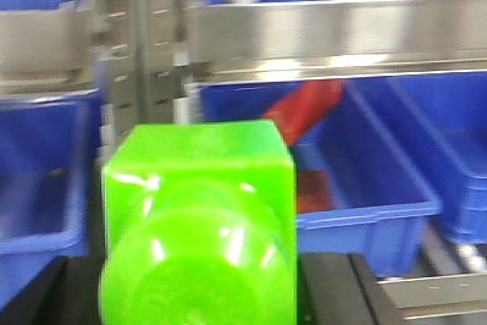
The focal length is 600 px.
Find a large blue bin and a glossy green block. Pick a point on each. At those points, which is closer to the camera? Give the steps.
Large blue bin: pixel (404, 204), depth ≈ 102.2 cm
Glossy green block: pixel (199, 312), depth ≈ 9.2 cm
Compare the depths: 9.2 < 102.2
Closer to the camera: glossy green block
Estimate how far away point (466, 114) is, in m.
1.449
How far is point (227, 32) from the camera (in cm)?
71.4
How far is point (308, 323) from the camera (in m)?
0.097
